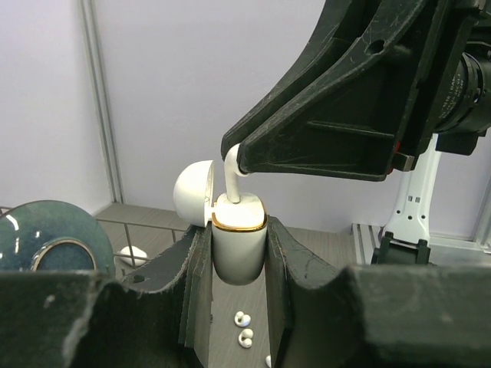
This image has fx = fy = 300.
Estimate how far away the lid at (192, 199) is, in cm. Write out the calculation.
Physical size ≈ 2.4 cm
Endpoints: (191, 223), (194, 163)
Size in pixels = sqrt((194 - 191)^2 + (223 - 163)^2) = 60 px
Depth = focal length * physical size / size in pixels = 300 * 2.4 / 60 = 12.0 cm
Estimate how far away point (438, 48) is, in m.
0.145
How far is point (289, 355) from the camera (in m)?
0.071
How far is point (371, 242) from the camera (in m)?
0.723
